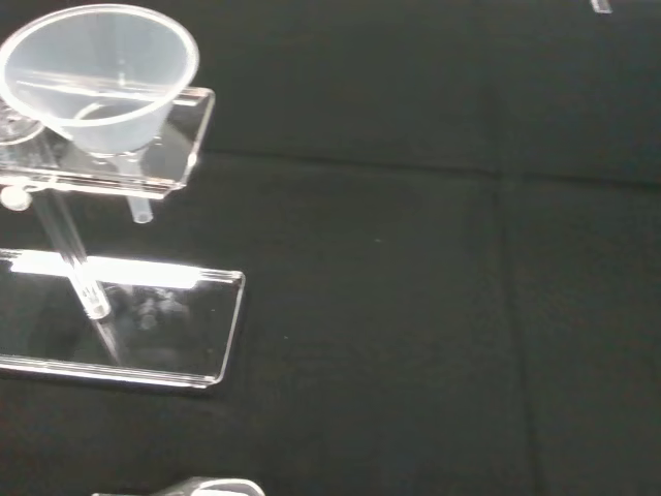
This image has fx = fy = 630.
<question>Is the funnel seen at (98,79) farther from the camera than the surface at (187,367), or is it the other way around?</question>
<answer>The surface at (187,367).</answer>
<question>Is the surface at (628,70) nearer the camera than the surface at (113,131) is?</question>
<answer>No.</answer>
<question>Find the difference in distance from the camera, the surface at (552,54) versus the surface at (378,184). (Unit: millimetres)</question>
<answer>About 141 mm.</answer>
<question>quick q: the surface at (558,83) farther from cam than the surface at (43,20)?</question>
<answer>Yes.</answer>
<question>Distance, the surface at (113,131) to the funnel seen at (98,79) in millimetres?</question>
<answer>About 54 mm.</answer>
